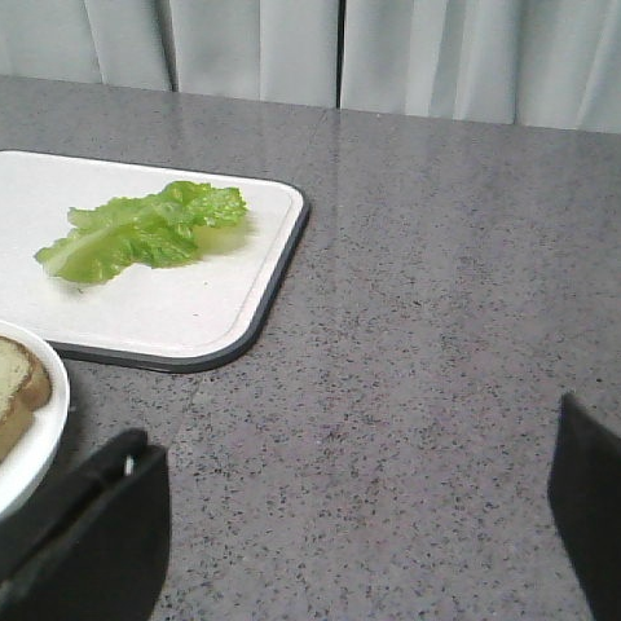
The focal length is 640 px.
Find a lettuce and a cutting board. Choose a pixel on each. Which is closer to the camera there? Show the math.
Lettuce: at (150, 229), depth ≈ 46.6 cm
Cutting board: at (180, 320), depth ≈ 40.9 cm
Depths: 40.9 < 46.6
Closer: cutting board
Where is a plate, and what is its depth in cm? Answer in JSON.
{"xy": [13, 481], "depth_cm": 30.7}
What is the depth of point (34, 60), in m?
0.755
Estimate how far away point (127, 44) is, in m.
0.726
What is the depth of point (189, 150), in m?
0.627
